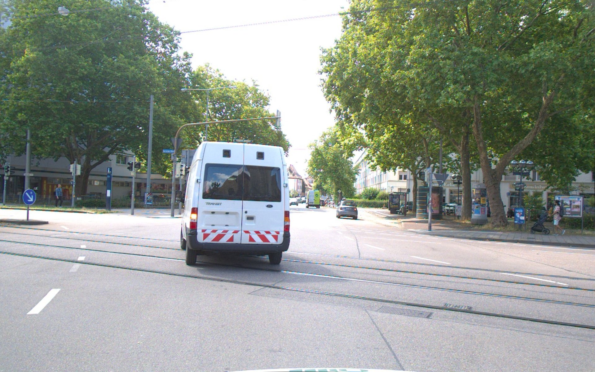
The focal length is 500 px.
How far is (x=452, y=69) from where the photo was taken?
24104 millimetres

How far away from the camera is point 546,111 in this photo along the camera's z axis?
118 ft

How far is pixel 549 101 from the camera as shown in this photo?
30.1 m

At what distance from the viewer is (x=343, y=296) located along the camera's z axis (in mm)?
7269

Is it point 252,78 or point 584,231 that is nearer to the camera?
point 584,231

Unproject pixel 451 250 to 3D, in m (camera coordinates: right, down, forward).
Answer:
(4.37, 1.89, 14.67)

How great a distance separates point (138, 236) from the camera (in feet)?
52.0

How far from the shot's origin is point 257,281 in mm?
8271

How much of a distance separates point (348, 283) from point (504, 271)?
394 centimetres

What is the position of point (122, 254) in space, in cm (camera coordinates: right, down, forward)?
(-405, 153, 1127)

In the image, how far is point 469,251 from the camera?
1471cm

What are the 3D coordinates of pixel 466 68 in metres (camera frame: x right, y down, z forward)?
(7.87, -5.19, 23.91)

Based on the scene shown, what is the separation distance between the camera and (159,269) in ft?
30.1

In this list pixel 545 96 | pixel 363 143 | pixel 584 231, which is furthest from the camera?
pixel 363 143

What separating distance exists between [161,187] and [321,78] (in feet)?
169

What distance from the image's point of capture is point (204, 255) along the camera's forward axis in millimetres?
9640

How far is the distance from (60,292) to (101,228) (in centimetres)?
1194

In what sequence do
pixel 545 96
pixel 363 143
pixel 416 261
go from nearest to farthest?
pixel 416 261, pixel 545 96, pixel 363 143

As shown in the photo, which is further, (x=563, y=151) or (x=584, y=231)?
(x=563, y=151)

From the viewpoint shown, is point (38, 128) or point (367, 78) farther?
point (38, 128)

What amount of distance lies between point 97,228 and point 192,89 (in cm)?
3272

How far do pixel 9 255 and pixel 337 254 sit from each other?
7260mm

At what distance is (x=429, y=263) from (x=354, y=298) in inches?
183
